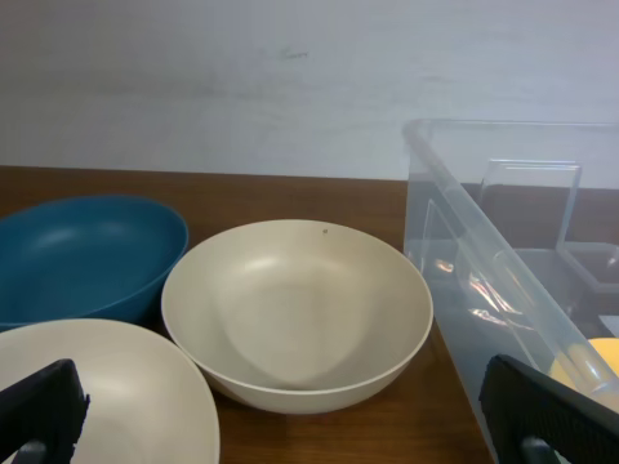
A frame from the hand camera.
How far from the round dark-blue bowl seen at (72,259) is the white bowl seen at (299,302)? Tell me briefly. Somewhere around 9.5 in.
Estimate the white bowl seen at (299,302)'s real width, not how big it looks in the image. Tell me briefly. Approximately 7.4 in.
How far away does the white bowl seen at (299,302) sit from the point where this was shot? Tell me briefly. 14.9 in or so.
